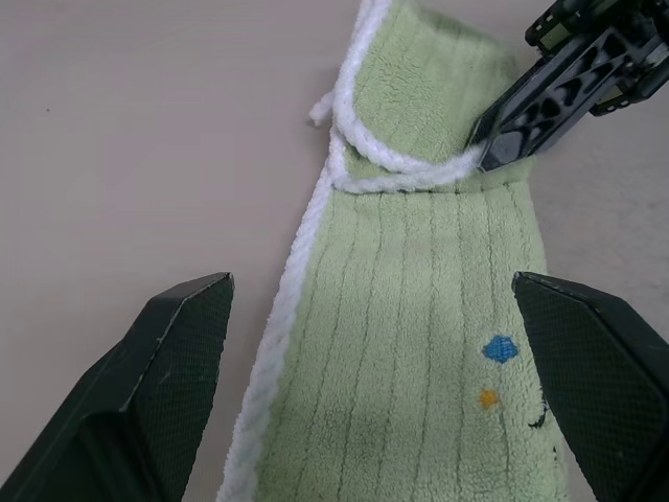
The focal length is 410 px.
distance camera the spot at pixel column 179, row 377 Close to 6.9 cm.
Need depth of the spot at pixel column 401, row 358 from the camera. It's roughly 14.4 cm from the lens.
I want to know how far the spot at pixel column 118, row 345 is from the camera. Approximately 6.5 cm.
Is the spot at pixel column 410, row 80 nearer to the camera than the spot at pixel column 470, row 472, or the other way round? Going with the spot at pixel column 470, row 472.
